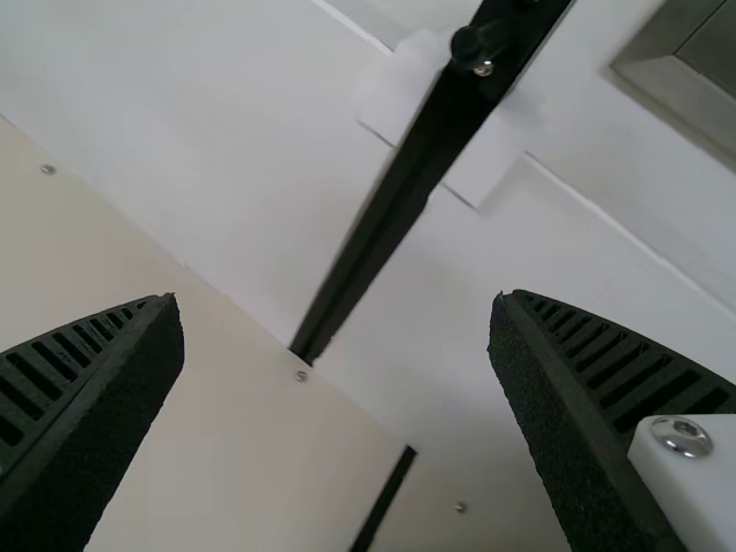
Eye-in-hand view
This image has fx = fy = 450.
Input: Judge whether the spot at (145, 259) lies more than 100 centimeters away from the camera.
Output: No.
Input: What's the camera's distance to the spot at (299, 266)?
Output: 46.5 centimeters.
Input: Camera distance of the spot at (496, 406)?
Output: 43.6 centimeters.
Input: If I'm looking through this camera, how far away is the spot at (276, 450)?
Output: 51.5 centimeters.
